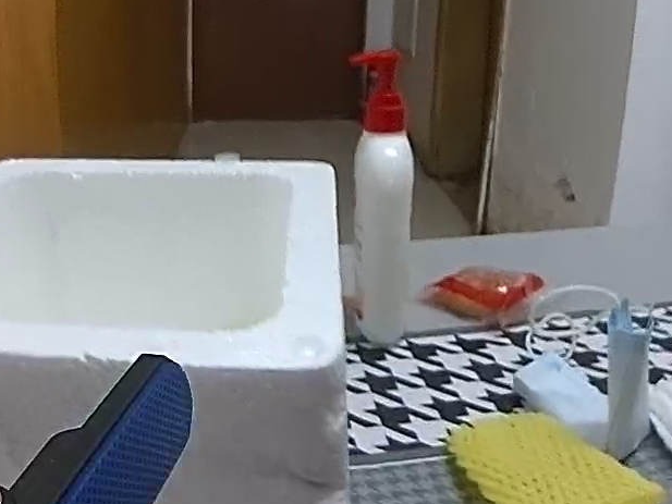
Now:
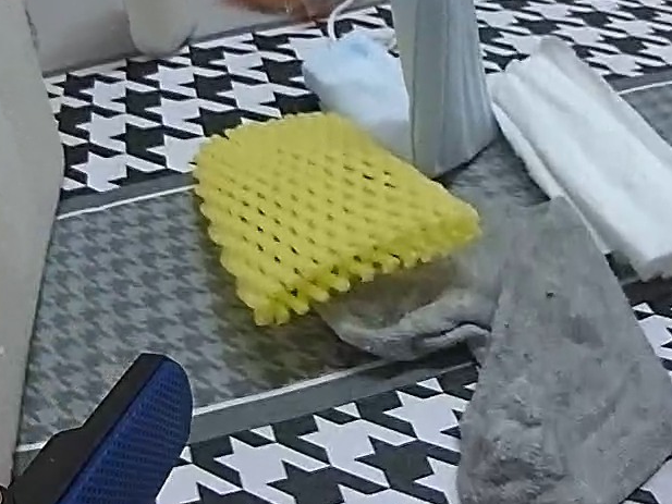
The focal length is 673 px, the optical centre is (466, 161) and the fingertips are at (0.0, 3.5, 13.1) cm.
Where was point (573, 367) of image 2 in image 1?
out of view
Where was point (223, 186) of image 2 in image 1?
[488, 463]
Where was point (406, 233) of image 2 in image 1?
[623, 502]
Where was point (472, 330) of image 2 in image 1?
out of view
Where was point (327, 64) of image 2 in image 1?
[532, 375]
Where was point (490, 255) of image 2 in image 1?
out of view
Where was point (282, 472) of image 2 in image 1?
out of view
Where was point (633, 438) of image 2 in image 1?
out of view
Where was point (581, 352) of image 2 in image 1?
out of view
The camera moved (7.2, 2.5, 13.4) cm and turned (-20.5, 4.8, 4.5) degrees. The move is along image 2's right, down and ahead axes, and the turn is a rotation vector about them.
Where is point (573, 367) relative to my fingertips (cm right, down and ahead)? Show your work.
Same point in image 1: out of view, so can't triangulate
Depth by eye ~ 17.8 cm
Right of the camera ~ 2.9 cm
Down from the camera ~ 5.7 cm
Offset = (right, down, depth) - fingertips = (2.9, 5.7, 17.8) - (0.0, 3.5, 13.1) = (2.9, 2.2, 4.7) cm
If I closed now, would that point be between the fingertips? no
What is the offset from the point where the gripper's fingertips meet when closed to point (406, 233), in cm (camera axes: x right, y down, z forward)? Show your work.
Same point in image 1: (623, 502)
Lens distortion: too large to triangulate
Depth by eye ~ 18.1 cm
Right of the camera = (x - centre x) * depth / focal length = (406 - 466) * 18.1 / 673 = -1.6 cm
Down from the camera = (y - centre y) * depth / focal length = (233 - 161) * 18.1 / 673 = 1.9 cm
Offset = (right, down, depth) - fingertips = (-1.6, 1.9, 18.1) - (0.0, 3.5, 13.1) = (-1.6, -1.6, 5.0) cm
If I closed now, would that point be between the fingertips? no
